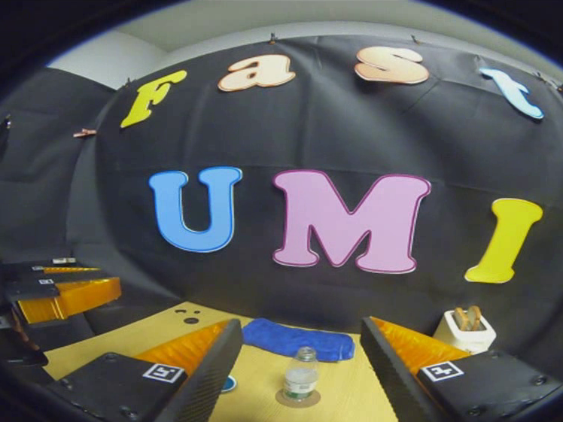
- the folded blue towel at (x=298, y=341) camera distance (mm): 595
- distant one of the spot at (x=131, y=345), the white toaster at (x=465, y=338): spot at (x=131, y=345)
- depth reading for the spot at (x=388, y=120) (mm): 446
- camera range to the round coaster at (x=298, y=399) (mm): 326
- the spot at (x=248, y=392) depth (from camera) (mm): 366
